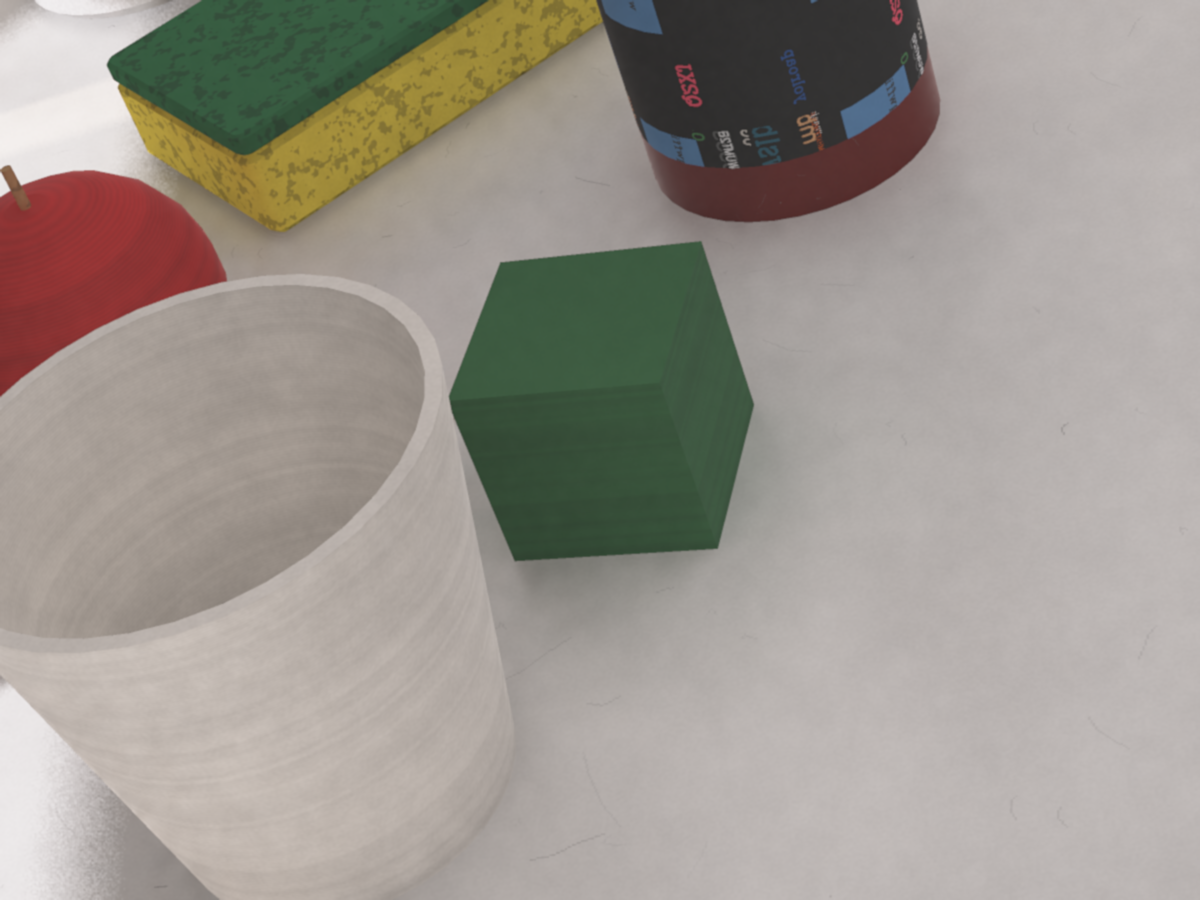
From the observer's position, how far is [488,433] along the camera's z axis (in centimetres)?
47.0

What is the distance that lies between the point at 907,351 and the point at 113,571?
166 mm

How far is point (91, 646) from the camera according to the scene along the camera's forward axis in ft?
1.23

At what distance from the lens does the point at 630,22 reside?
53.5 centimetres

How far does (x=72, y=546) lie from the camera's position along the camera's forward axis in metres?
0.44

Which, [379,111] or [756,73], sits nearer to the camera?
[756,73]

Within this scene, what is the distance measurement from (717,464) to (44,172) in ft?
0.87

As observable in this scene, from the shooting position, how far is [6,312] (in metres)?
0.52

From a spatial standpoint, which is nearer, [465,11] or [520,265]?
[520,265]

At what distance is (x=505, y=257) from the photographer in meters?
0.57

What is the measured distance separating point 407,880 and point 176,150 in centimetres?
26.3

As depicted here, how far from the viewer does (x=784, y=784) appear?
0.43 meters

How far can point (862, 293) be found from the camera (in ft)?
1.73

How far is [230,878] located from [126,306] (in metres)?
0.14

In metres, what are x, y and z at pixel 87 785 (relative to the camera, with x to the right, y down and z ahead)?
(-0.098, 0.064, 0.478)

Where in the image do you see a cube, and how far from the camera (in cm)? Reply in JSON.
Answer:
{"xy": [605, 403], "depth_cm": 45.8}

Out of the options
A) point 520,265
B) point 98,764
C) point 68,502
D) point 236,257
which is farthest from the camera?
point 236,257

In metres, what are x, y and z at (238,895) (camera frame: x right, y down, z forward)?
(-0.063, 0.077, 0.434)
